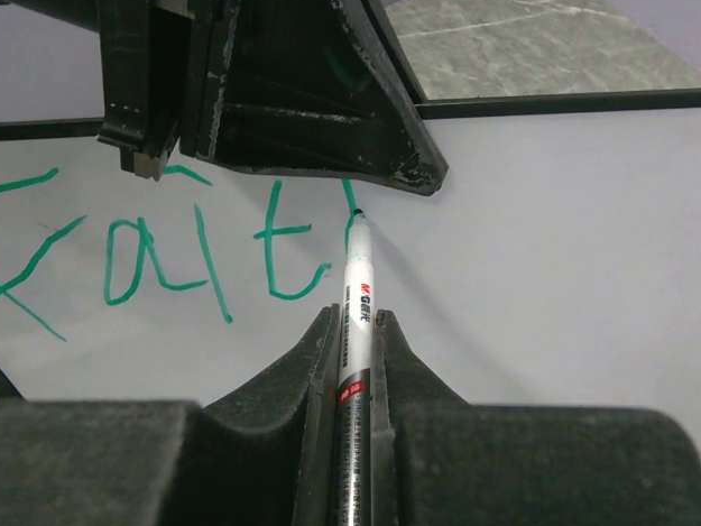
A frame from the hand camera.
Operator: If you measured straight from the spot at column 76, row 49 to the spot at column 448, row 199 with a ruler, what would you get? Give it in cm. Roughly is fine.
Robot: 48
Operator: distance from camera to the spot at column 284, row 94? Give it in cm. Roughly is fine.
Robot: 14
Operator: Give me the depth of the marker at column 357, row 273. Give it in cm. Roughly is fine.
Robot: 16
